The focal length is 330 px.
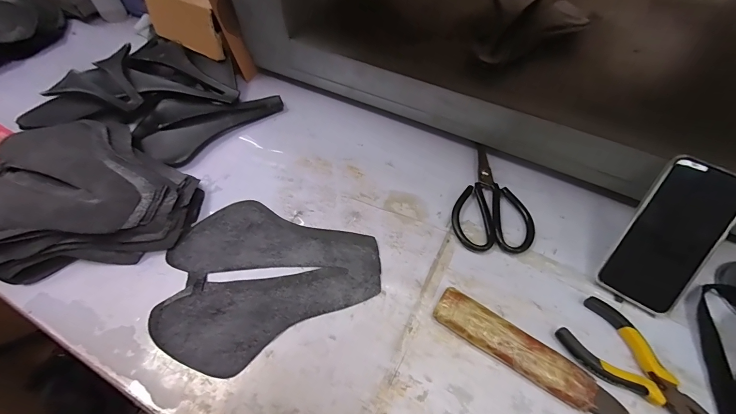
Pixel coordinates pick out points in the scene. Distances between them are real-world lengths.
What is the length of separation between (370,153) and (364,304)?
0.22 m

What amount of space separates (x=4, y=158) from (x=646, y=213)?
782 mm

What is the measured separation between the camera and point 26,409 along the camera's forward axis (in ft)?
2.75

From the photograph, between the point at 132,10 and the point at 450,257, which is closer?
the point at 450,257

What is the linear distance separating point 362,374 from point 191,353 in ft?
0.58

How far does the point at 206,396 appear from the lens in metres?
0.32

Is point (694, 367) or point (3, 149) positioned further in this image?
point (3, 149)

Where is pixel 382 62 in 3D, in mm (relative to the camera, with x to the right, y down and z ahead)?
(23, -230, 524)

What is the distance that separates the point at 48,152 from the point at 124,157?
0.10 m

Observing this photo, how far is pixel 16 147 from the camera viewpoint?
43.6 cm

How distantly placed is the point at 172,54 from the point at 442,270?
57.6 centimetres

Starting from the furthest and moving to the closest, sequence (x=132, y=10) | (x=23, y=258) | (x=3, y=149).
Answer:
(x=132, y=10) → (x=3, y=149) → (x=23, y=258)

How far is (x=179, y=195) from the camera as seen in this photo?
41.1 centimetres

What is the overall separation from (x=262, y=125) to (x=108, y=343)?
13.41 inches

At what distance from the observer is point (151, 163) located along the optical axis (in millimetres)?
446

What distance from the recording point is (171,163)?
462mm

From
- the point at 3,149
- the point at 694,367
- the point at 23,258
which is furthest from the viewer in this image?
the point at 3,149

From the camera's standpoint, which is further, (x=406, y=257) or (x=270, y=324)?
(x=406, y=257)

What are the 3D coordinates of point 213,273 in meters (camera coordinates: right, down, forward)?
(-0.181, 0.077, 0.387)

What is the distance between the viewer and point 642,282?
35.7 centimetres

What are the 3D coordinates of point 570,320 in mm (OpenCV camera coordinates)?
(220, 123, 359)

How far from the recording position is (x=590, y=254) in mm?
403

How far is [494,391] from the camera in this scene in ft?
1.06
